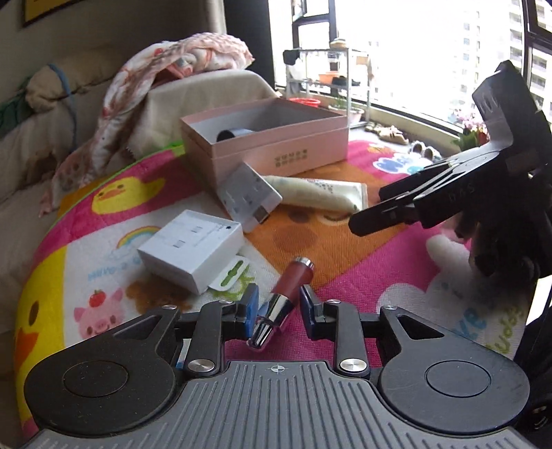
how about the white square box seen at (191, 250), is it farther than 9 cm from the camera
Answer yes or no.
Yes
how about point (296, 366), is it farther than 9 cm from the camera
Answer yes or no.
No
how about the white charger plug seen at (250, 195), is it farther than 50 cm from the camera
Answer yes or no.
No
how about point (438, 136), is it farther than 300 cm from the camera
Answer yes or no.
No
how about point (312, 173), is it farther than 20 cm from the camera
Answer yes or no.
Yes
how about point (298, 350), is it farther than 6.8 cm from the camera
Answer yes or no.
Yes
